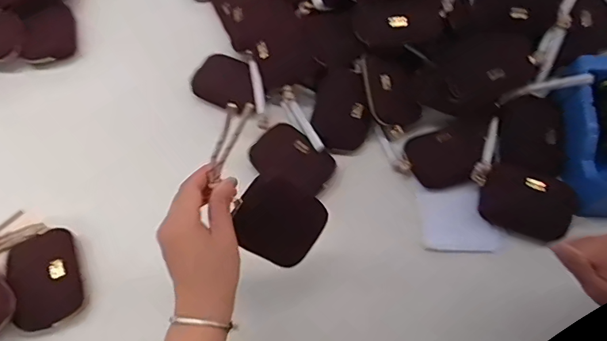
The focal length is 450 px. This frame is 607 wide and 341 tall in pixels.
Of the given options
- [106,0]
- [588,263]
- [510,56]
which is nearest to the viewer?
[588,263]

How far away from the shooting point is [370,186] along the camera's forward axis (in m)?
0.613

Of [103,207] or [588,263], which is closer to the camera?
[588,263]

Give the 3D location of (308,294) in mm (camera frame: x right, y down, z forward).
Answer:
(6, 166, 596)

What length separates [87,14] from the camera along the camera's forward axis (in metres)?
0.776

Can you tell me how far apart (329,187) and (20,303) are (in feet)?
1.306

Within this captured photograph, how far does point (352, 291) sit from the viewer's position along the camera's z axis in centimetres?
58.7

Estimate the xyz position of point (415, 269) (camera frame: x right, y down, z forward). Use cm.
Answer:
(14.3, 12.6, 56.3)

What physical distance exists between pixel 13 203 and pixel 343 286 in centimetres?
45.9

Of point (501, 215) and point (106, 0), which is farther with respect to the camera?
point (106, 0)

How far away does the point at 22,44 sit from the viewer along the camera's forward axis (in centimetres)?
73.7

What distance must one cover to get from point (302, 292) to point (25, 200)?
1.304ft

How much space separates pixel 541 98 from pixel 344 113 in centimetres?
27.3

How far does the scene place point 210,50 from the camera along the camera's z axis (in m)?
0.735

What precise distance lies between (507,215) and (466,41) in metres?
0.247

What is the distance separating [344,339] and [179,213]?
1.062ft

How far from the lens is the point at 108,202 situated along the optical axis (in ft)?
2.054

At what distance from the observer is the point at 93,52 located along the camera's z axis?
72.2 centimetres

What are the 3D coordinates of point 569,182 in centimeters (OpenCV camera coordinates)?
(36.2, 1.7, 60.0)

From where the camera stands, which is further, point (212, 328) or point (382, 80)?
point (382, 80)

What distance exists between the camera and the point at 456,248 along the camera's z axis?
560 mm

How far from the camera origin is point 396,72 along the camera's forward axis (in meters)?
0.632

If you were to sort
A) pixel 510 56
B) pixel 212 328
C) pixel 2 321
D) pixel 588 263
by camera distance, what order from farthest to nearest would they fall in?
pixel 510 56
pixel 2 321
pixel 588 263
pixel 212 328
